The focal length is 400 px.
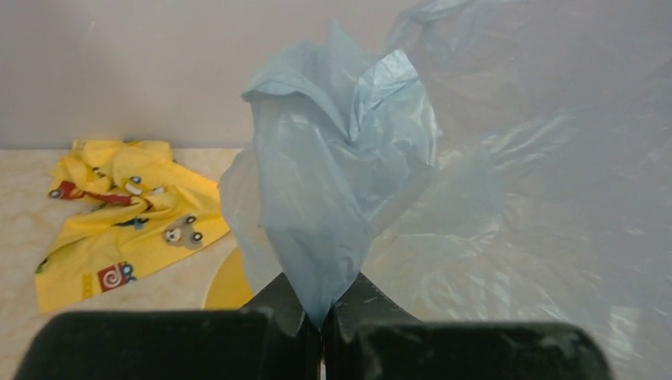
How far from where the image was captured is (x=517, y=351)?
33mm

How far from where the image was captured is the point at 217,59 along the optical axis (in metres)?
0.658

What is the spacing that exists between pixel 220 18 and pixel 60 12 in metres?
0.221

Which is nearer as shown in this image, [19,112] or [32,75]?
[32,75]

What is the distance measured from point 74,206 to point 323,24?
0.520m

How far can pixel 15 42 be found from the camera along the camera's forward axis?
1.847ft

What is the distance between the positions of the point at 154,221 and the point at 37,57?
0.306 metres

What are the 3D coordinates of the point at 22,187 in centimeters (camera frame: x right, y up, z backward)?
(-53.9, 0.5, -65.6)

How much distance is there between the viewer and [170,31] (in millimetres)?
603

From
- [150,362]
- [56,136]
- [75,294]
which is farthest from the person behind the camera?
[56,136]

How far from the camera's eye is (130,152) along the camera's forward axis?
2.278 ft

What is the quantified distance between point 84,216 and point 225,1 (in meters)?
0.412

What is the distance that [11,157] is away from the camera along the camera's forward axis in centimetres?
68.5

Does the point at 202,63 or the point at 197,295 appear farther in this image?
the point at 202,63

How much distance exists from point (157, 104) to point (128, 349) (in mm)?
753

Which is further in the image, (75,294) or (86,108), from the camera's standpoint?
(86,108)

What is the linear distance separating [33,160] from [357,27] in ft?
2.047

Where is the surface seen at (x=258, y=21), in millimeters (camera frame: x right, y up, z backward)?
(-124, 268, -624)

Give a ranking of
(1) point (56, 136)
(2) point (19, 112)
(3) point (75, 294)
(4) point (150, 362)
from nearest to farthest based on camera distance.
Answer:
(4) point (150, 362) → (3) point (75, 294) → (2) point (19, 112) → (1) point (56, 136)

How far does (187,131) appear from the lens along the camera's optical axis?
0.762 meters

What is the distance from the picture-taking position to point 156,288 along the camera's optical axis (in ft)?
1.976

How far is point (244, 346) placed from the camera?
3.4 cm

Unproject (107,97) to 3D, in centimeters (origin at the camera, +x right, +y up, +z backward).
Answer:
(-39.4, 16.0, -66.7)
